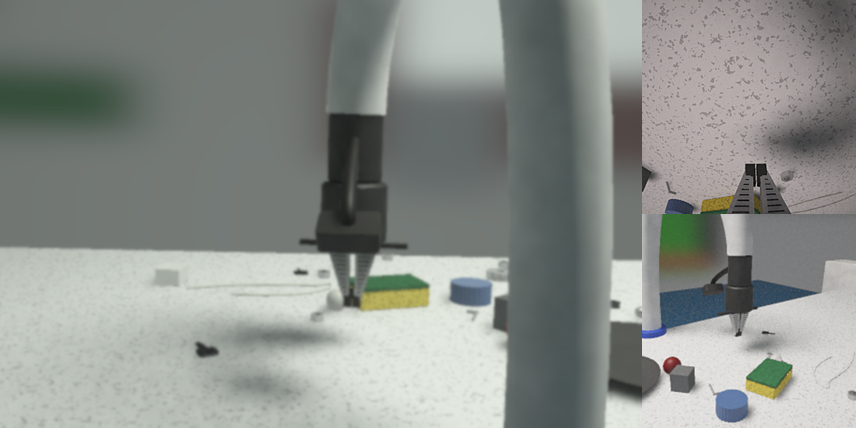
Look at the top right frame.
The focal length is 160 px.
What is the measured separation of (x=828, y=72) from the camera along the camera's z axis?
136mm

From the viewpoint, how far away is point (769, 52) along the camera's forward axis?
127mm

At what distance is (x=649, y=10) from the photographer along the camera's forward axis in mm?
101

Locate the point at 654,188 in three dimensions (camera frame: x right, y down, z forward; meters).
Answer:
(-0.180, 0.156, 0.241)

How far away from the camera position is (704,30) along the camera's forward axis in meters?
0.115

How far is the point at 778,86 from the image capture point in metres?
0.143

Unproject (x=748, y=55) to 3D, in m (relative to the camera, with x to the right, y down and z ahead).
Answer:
(0.000, -0.042, 0.128)

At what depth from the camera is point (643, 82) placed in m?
0.135

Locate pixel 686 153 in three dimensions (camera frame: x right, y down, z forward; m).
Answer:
(-0.079, 0.059, 0.186)

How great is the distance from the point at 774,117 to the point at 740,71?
0.188 feet

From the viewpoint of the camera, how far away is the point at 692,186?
22.6cm

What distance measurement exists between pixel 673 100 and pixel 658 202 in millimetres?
284

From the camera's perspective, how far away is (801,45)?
123mm

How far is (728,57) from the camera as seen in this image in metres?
0.128

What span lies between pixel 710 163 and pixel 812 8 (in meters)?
0.203

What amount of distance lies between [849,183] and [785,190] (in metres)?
0.138
